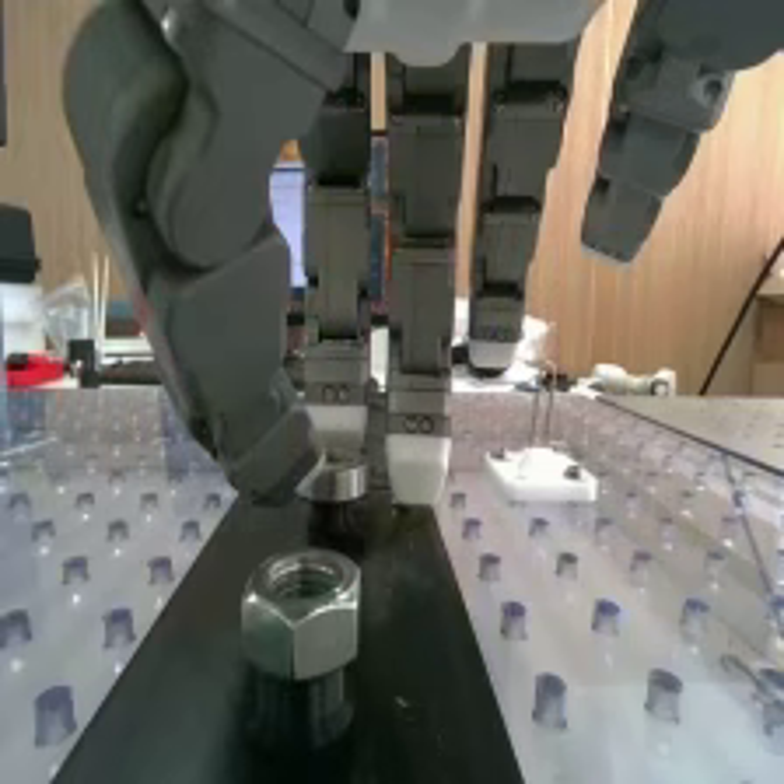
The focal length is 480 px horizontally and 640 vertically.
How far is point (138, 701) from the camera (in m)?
0.080
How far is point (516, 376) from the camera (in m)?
1.026
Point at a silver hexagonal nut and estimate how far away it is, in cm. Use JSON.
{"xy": [299, 610], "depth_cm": 7.1}
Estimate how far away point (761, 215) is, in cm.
268.4
